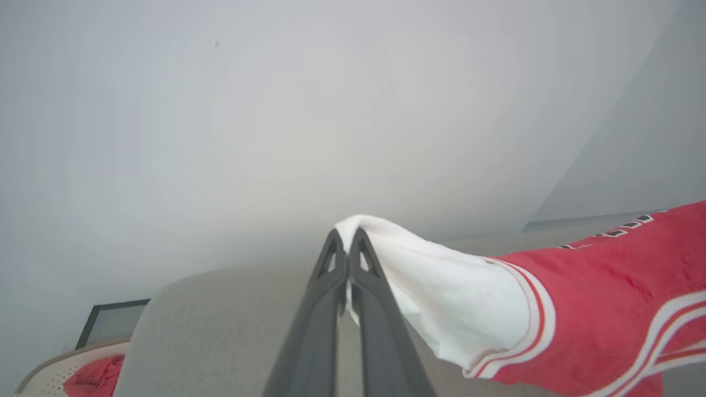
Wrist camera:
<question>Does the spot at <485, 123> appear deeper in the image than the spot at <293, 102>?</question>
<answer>yes</answer>
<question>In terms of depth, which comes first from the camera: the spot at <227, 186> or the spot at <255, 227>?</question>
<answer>the spot at <227, 186></answer>
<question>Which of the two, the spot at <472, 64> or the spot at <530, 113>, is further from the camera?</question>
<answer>the spot at <530, 113></answer>
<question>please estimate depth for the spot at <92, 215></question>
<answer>approx. 55.6 cm</answer>
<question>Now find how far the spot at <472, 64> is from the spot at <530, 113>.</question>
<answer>approx. 18.8 cm</answer>
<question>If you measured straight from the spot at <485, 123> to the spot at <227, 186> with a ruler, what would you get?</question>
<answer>approx. 54.1 cm</answer>
